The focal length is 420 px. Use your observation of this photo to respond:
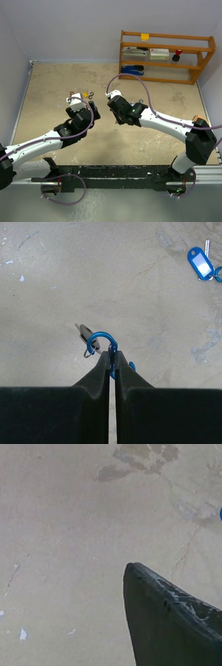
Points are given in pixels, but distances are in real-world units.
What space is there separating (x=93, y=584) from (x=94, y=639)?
0.04 m

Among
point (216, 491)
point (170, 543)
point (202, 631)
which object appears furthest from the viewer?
point (216, 491)

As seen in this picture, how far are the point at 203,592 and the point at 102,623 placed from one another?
3.93 inches

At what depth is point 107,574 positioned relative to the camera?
334 millimetres

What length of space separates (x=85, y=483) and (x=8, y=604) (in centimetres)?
11.8

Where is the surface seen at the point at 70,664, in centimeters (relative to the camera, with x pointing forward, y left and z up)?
(30.5, 3.0, -7.7)

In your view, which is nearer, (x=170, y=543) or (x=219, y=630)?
(x=219, y=630)

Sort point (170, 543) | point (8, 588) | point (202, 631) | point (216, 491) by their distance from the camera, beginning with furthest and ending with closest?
point (216, 491) > point (170, 543) > point (8, 588) > point (202, 631)

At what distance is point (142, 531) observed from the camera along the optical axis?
1.177 feet

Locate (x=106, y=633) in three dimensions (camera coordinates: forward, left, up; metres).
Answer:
(0.324, 0.004, -0.058)

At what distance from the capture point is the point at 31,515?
31.3cm

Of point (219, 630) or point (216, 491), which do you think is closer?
point (219, 630)

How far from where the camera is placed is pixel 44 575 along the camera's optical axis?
308mm

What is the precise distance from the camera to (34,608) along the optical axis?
0.985 feet

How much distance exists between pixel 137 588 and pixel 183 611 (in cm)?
3.3

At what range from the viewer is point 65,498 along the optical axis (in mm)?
330

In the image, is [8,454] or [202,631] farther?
[8,454]

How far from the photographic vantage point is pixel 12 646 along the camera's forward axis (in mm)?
287

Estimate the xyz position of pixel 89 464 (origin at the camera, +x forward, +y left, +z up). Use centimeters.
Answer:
(34.7, 1.8, 7.5)

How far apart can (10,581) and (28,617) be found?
0.03 meters

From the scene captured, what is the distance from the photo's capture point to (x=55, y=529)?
32.0 cm

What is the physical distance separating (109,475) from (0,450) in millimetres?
96

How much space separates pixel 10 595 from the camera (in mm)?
293
